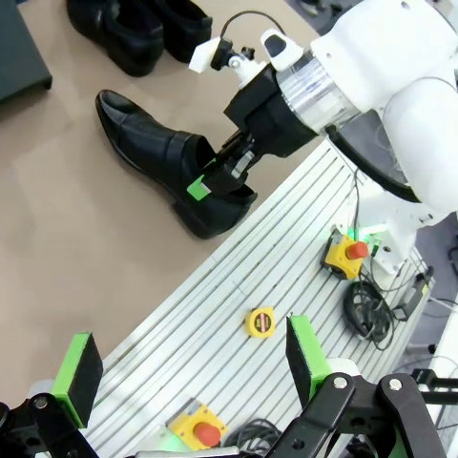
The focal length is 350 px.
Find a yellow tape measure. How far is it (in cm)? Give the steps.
Position in the image: (261, 322)
Edges: (258, 308), (262, 338)
Apparent span = √((262 − 258)² + (338 − 308)²) = 30 px
Physical span ≈ 5.9 cm
Distance = focal length × physical span ÷ apparent span = 350 × 5.9 ÷ 30 = 68.8 cm
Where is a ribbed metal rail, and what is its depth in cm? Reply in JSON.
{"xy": [281, 248], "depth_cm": 73.4}
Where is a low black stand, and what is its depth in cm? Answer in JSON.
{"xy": [15, 49], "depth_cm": 40.7}
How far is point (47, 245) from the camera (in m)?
0.444
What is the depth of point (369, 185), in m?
0.869
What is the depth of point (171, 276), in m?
0.493
